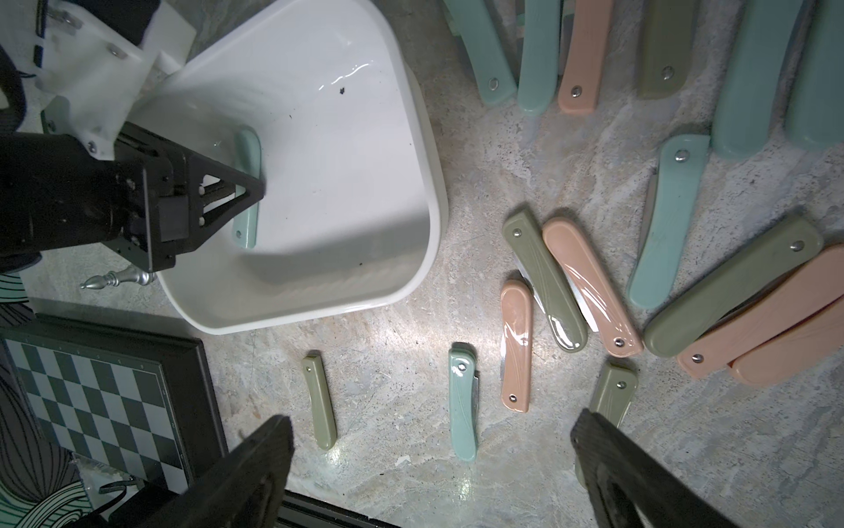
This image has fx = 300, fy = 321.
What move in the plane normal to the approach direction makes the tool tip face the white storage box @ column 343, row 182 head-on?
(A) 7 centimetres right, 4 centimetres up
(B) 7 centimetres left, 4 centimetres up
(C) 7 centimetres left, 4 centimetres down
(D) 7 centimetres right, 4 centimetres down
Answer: B
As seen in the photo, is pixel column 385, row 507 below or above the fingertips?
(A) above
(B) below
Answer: B
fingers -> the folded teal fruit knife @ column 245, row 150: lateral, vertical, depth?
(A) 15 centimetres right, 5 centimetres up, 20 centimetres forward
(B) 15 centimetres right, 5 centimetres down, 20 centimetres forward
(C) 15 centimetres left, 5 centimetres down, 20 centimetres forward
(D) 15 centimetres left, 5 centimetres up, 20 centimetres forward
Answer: D
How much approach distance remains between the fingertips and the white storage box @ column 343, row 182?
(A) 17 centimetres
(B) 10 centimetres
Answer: A
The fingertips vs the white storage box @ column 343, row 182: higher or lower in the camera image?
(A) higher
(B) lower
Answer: B
